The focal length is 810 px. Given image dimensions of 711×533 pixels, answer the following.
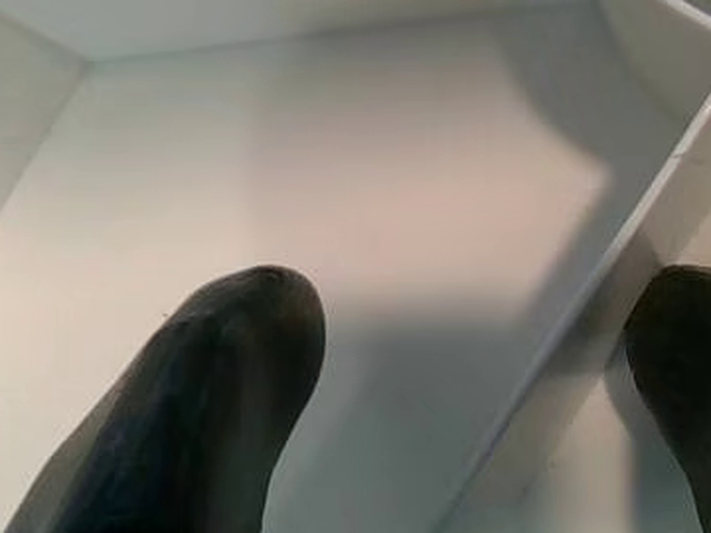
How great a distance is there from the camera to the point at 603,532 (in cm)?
10.4

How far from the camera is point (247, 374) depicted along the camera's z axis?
8.1 centimetres

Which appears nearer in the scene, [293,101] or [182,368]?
[182,368]

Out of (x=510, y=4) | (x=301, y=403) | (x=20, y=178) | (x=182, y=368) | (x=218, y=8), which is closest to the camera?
(x=182, y=368)

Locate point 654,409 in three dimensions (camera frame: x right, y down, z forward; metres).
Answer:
(0.035, 0.017, 0.091)

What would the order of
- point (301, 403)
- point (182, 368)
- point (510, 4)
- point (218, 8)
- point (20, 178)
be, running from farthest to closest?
1. point (20, 178)
2. point (218, 8)
3. point (510, 4)
4. point (301, 403)
5. point (182, 368)

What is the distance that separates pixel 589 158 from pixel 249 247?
0.07 metres

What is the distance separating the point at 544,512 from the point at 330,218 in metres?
0.06

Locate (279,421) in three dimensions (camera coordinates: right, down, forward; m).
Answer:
(-0.009, 0.018, 0.094)

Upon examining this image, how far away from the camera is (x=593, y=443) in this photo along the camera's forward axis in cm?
10.7

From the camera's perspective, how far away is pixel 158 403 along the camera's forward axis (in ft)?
0.23

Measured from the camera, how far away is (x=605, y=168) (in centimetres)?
11.7

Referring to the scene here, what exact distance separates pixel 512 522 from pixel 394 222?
0.171 feet

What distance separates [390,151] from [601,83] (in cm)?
3.8

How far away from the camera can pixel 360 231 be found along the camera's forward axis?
138mm

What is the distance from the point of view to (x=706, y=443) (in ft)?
0.27

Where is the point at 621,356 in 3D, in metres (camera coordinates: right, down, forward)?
(0.036, 0.012, 0.108)

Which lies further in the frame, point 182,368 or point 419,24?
point 419,24

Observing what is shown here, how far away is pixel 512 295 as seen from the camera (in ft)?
0.39

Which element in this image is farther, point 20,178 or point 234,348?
point 20,178

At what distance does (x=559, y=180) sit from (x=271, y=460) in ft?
0.20

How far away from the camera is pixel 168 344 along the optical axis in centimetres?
7.7

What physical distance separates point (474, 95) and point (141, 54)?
0.290 ft
